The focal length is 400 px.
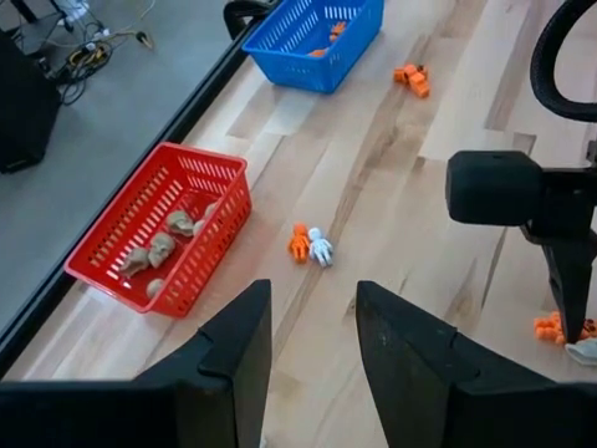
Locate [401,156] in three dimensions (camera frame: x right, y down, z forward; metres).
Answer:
(0.094, -0.063, 0.378)

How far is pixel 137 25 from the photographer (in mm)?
2733

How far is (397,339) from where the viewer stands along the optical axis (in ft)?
0.256

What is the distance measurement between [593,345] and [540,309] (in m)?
0.037

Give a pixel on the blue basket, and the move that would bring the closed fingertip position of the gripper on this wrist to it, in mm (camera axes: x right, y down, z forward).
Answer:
(335, 55), offset (33, -196, 314)

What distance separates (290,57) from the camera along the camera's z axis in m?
0.424

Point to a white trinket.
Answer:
(321, 249)

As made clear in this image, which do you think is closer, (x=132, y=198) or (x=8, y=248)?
(x=132, y=198)

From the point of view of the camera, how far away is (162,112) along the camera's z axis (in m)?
2.058

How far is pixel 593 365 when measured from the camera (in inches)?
9.76

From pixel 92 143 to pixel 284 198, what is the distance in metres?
2.064

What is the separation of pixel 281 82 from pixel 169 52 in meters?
2.232

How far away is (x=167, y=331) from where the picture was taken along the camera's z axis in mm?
341

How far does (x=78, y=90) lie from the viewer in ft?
8.104

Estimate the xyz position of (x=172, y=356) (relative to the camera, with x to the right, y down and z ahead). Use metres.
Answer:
(-0.021, 0.022, 0.064)

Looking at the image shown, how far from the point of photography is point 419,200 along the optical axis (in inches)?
13.60

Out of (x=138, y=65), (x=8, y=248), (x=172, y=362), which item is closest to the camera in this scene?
(x=172, y=362)

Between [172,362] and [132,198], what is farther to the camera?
[132,198]

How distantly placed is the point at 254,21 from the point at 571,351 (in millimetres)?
528
